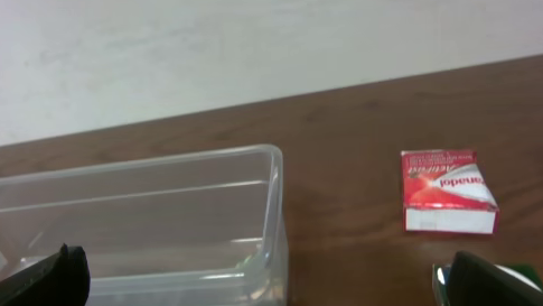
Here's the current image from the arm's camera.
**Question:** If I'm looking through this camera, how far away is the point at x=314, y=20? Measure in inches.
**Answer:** 21.9

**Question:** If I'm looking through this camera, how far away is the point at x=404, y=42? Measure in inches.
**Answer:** 22.5

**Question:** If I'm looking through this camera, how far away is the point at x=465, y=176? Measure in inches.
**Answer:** 12.2

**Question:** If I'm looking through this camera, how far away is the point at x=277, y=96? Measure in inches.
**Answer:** 24.4

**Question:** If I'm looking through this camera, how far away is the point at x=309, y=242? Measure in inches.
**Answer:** 13.2

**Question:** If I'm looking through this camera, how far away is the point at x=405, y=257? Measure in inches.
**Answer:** 11.8

